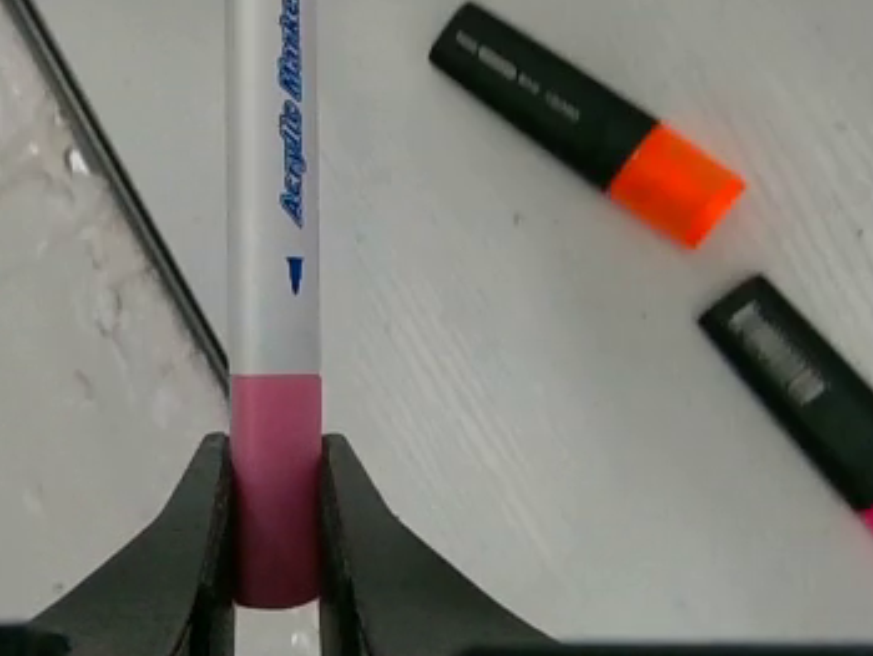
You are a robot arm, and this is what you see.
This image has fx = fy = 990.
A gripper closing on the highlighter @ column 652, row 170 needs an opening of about 24 mm.
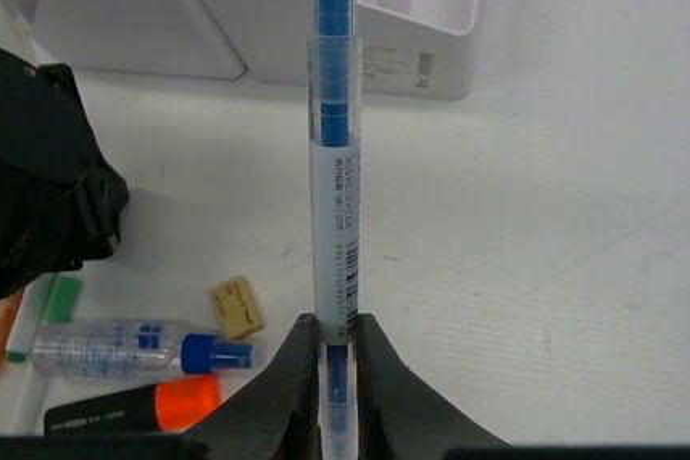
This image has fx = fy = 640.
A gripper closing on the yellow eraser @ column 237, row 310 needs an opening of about 24 mm.
